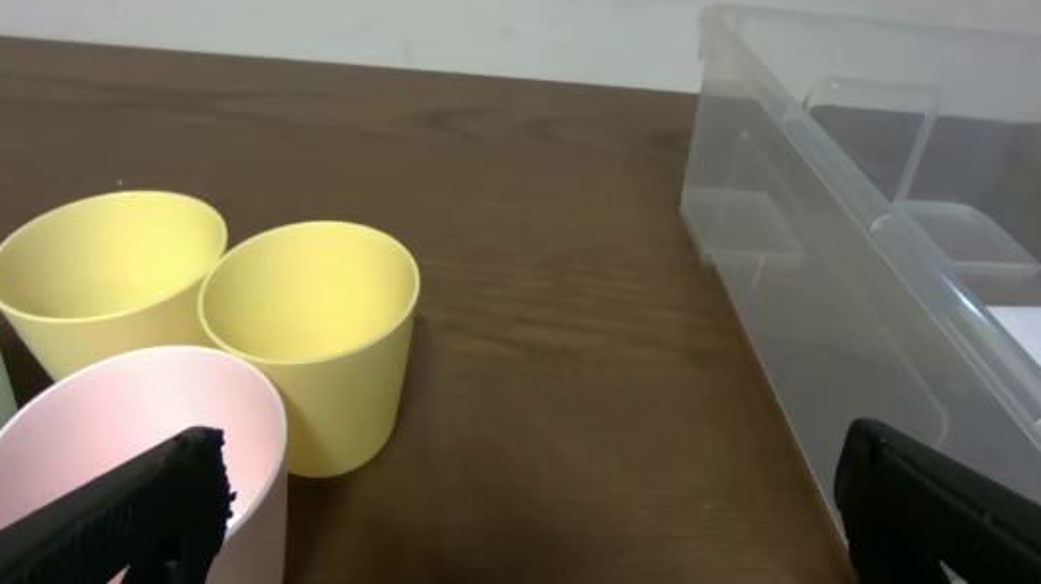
How far should the jaws open to grab the yellow cup at (311, 290)?
(A) 3.3 cm
(B) 1.7 cm
(C) 6.3 cm
Answer:
(C) 6.3 cm
what length is the yellow cup at (311, 290)
(A) 18.6 cm
(B) 4.9 cm
(C) 9.5 cm
Answer:
(C) 9.5 cm
